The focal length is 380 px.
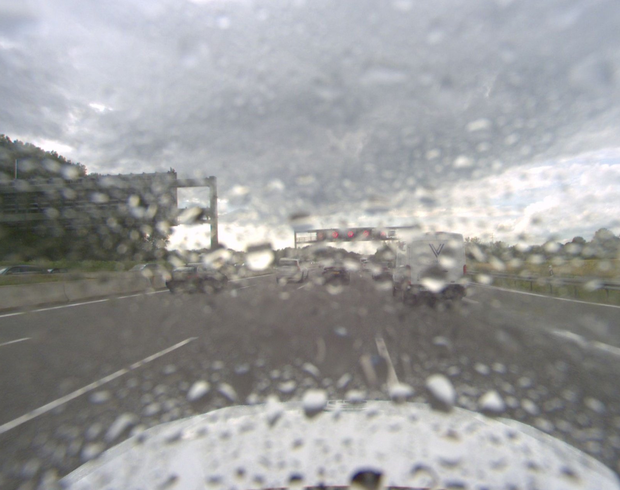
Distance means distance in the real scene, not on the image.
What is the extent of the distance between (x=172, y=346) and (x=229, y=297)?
9.88m

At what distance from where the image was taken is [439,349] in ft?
20.4

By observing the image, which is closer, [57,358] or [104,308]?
[57,358]

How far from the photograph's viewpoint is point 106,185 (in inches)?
1538

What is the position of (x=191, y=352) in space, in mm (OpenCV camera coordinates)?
(-2012, 1831, 6527)

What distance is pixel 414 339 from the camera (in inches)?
283

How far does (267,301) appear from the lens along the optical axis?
15.0 meters

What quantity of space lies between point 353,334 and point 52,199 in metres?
43.6

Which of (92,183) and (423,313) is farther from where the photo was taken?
(92,183)

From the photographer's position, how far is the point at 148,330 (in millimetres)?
8766

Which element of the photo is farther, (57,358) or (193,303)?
(193,303)

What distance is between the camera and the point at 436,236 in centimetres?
1134

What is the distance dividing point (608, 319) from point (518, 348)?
4.76 m

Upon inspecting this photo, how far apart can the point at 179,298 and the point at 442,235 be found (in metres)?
11.4

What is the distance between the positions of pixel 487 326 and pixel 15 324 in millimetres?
11749

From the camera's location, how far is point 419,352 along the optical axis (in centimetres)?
613

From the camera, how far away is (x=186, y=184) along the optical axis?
38.1 meters

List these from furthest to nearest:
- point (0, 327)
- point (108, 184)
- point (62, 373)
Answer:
point (108, 184) > point (0, 327) > point (62, 373)

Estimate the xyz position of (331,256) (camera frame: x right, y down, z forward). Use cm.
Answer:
(137, 71, 2295)

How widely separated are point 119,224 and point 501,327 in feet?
131

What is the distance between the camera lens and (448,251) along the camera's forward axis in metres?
11.2

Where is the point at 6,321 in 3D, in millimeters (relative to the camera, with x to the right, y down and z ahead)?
(-8180, 2053, 10610)

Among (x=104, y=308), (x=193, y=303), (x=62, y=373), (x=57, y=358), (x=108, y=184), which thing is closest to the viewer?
(x=62, y=373)
